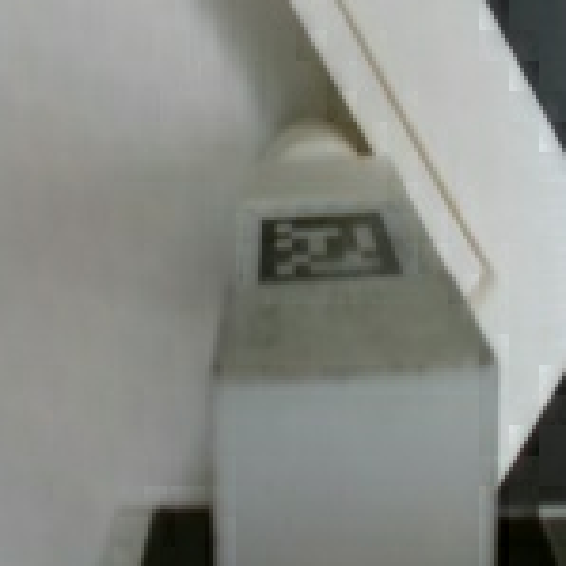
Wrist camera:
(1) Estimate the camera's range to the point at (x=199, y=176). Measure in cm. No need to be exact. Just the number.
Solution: 15
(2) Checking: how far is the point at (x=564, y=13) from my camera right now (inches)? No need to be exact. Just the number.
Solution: 6
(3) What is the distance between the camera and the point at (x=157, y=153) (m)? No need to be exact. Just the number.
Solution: 0.14
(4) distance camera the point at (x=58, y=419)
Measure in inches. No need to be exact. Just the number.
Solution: 6
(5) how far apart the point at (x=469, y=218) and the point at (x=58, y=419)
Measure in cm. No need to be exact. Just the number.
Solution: 10
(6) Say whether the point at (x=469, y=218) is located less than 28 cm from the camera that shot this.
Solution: Yes
